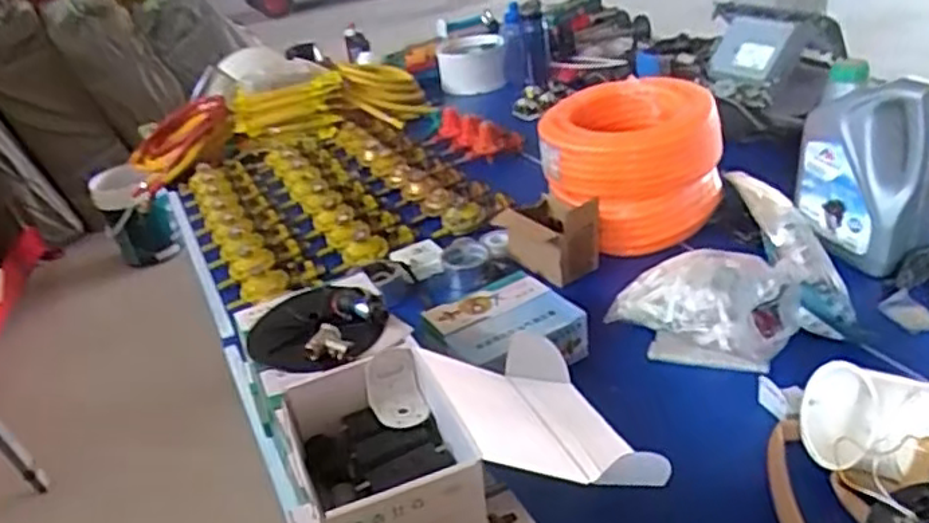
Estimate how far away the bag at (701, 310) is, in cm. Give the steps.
Edge pixels: (610, 305), (799, 329)
Real size: about 26.9 cm
Apparent size = sqrt((799 - 610)^2 + (329 - 305)^2) = 191 px
Focal length: about 760 px
Distance from the camera = focal length * real size / apparent size = 760 * 26.9 / 191 = 107.0 cm
